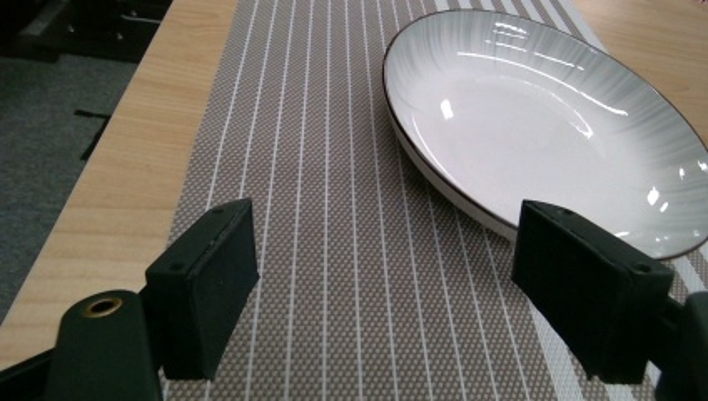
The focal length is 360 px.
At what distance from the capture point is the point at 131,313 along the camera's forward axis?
5.9 cm

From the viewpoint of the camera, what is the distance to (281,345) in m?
0.13

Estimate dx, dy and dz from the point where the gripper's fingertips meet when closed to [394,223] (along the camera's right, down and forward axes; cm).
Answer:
(0.9, 0.4, 5.5)

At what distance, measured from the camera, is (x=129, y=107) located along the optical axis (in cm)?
17.7

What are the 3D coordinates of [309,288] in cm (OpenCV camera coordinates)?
(-1.7, 3.5, 14.3)

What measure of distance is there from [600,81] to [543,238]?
216mm

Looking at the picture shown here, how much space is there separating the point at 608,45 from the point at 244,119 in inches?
12.70

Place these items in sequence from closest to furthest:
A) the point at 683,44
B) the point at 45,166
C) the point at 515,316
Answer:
the point at 515,316
the point at 683,44
the point at 45,166

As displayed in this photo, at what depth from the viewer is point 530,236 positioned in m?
0.09

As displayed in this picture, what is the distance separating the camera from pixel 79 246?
0.14m

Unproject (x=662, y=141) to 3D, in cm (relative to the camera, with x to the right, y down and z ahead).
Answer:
(18.3, -3.5, 21.2)

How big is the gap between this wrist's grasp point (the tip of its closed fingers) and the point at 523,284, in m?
0.04

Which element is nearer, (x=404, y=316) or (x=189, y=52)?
(x=404, y=316)

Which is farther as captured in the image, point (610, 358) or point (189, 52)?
point (189, 52)

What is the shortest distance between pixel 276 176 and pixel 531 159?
145mm

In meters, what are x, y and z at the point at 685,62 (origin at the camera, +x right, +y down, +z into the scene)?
(0.301, -0.124, 0.325)

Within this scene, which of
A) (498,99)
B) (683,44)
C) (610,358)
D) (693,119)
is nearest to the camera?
(610,358)

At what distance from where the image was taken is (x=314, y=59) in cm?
22.4

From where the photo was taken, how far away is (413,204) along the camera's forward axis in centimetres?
17.5

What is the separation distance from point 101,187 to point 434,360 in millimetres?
153

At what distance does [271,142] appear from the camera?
181 millimetres

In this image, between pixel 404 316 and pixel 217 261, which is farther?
pixel 404 316

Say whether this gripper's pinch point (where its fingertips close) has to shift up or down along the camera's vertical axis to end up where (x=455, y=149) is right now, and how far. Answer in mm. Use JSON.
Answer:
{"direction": "up", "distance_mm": 35}

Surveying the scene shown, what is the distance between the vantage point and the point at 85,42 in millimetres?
1061

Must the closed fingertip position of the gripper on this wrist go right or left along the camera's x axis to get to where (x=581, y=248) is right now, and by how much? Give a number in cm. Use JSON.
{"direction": "right", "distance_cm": 3.5}

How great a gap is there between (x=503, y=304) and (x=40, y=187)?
3.317 ft

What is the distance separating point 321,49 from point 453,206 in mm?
132
